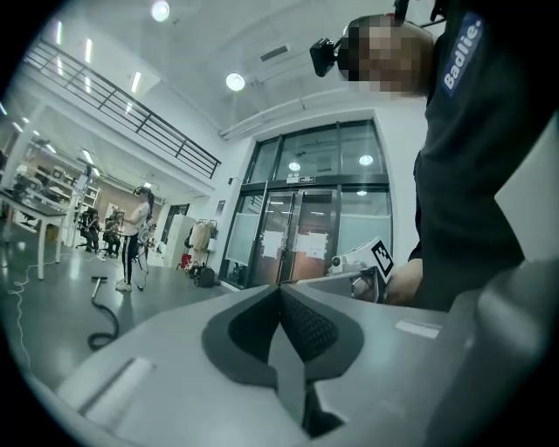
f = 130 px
What's the camera depth reading for pixel (385, 143) in metres? Number only. 1.94
What's the camera depth reading for pixel (304, 189) in metres? Number only. 2.80
What's the camera depth reading for pixel (356, 235) in metres? Number only. 2.08
What's the camera depth reading for pixel (385, 163) in metres? Number only. 2.11
